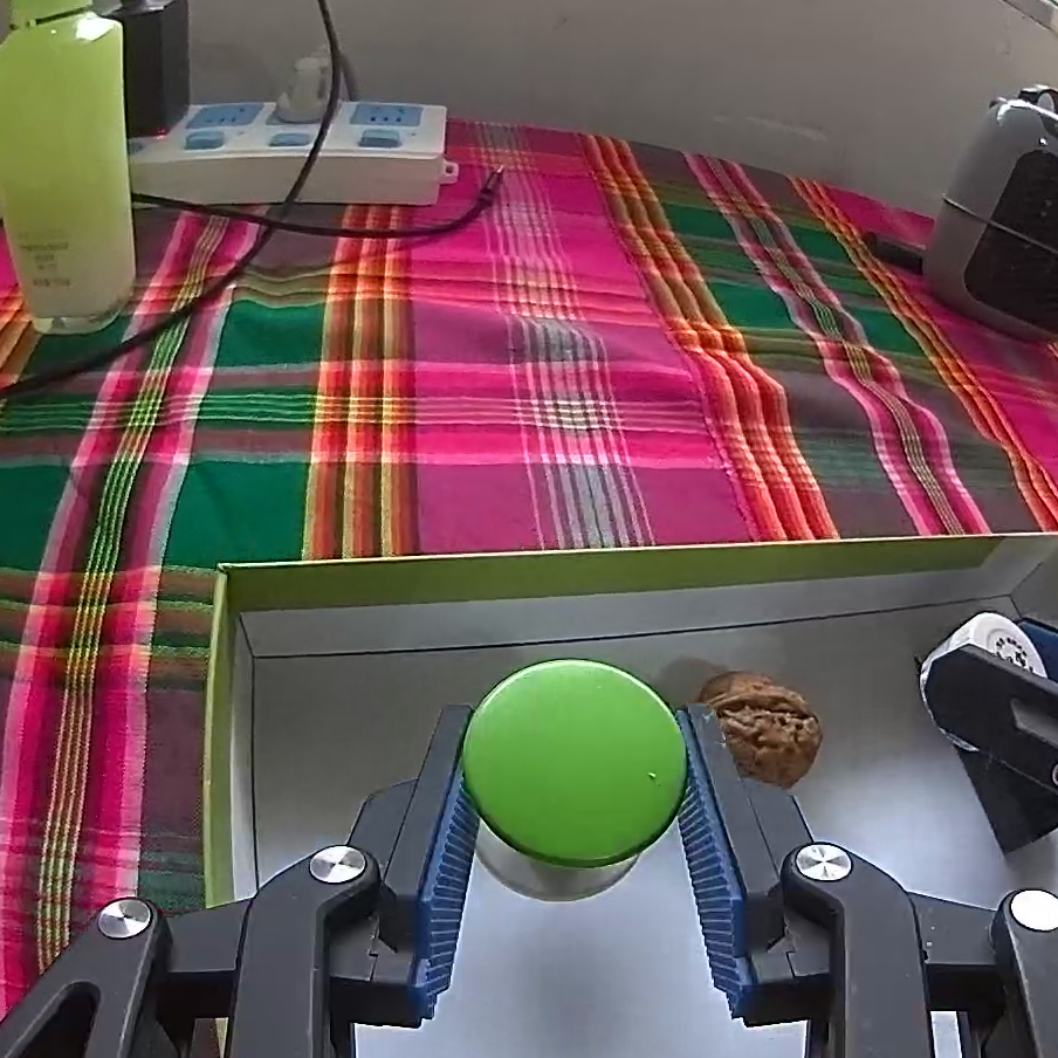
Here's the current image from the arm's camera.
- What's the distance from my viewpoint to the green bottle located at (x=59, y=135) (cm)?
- About 15.0 cm.
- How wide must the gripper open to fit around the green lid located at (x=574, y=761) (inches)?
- I'd estimate 1.3 in.
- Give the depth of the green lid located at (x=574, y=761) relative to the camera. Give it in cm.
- 10.0 cm or so.
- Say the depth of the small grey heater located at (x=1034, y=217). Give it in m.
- It's about 0.296 m away.
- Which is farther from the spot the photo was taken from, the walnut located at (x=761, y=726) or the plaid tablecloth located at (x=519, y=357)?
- I think the plaid tablecloth.
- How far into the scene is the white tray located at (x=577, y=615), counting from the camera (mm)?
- Its depth is about 162 mm.
